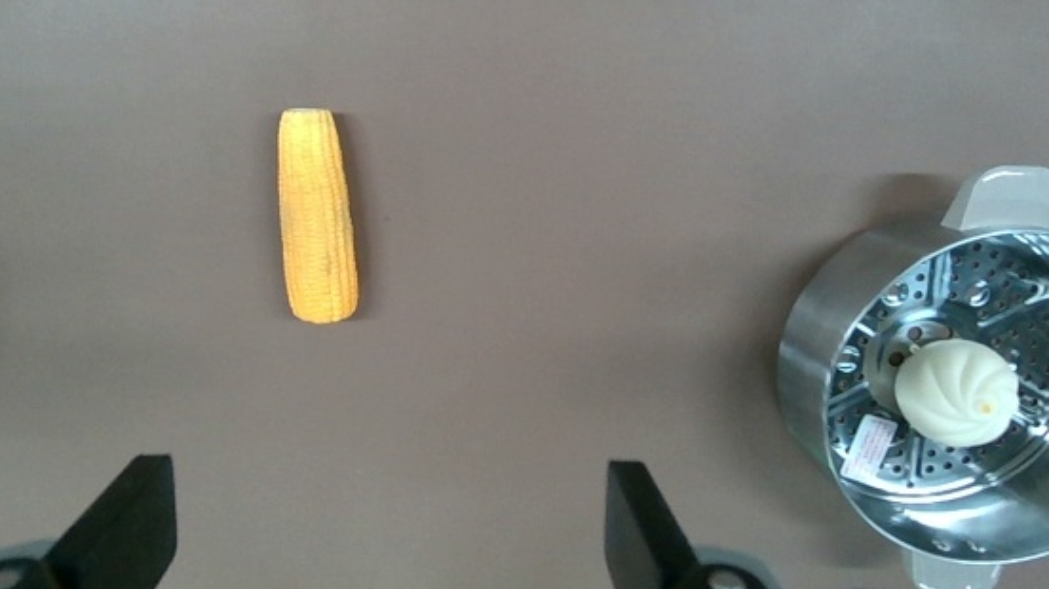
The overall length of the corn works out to 0.150 m.
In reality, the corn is 0.048 m wide.
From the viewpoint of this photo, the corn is 0.508 m away.
